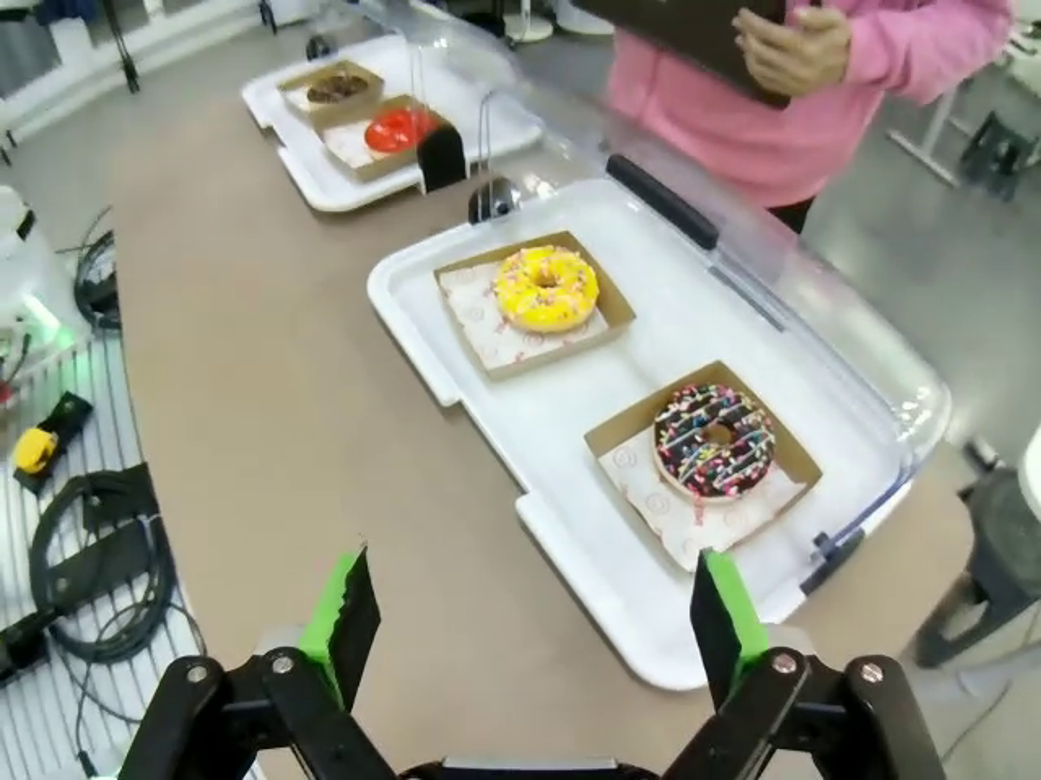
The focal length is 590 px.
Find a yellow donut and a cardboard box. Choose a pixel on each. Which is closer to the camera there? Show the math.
Yellow donut: at (547, 288), depth ≈ 53.9 cm
Cardboard box: at (290, 88), depth ≈ 78.8 cm
Compare the depths: 53.9 < 78.8
Closer to the camera: yellow donut
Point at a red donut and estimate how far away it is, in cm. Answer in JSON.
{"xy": [399, 129], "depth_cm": 66.7}
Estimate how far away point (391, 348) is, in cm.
51.9
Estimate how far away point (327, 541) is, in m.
0.419
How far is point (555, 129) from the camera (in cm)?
39.4
